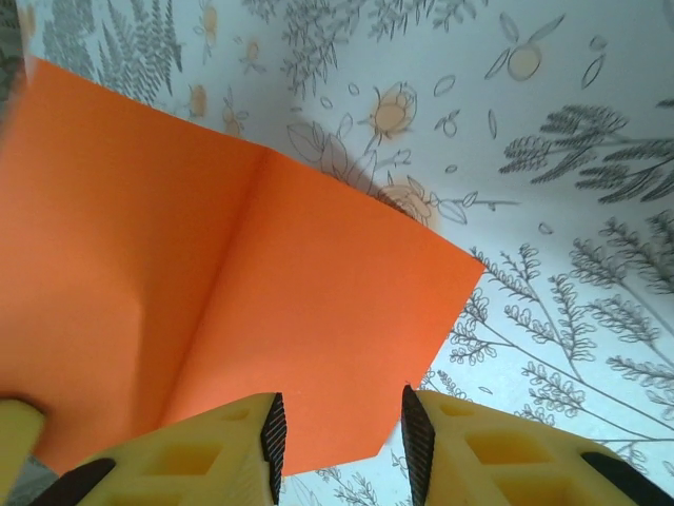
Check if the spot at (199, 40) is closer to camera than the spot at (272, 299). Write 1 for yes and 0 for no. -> 0
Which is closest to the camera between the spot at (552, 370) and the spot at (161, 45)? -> spot at (552, 370)
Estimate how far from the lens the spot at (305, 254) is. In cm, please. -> 15
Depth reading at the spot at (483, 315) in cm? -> 14
